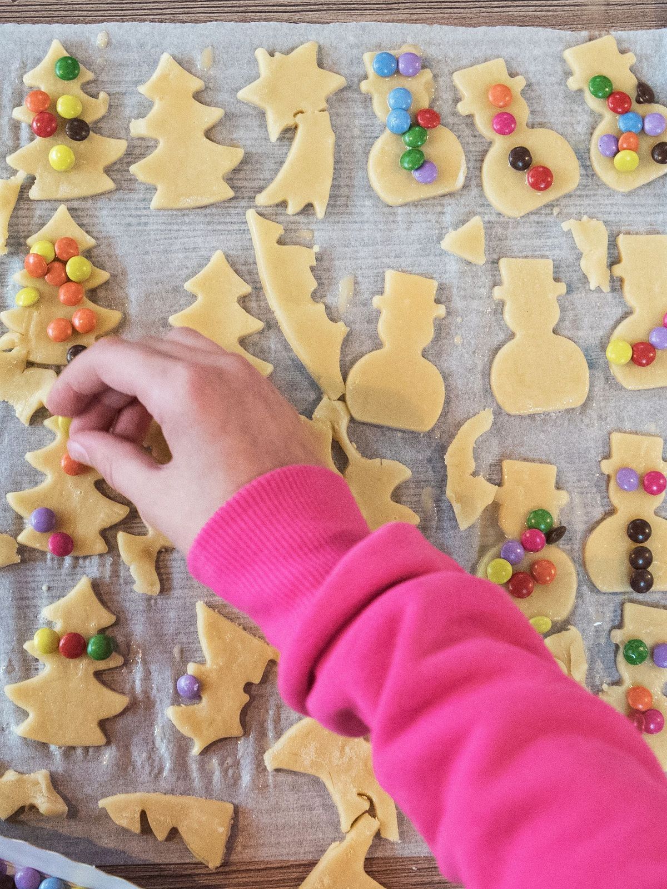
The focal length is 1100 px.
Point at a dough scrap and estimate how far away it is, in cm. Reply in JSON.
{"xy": [297, 304], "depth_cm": 58.4}
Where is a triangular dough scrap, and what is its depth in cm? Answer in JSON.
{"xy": [179, 816], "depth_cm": 56.2}
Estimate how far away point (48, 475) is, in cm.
57.1
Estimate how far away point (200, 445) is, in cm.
48.1
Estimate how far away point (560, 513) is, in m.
0.60
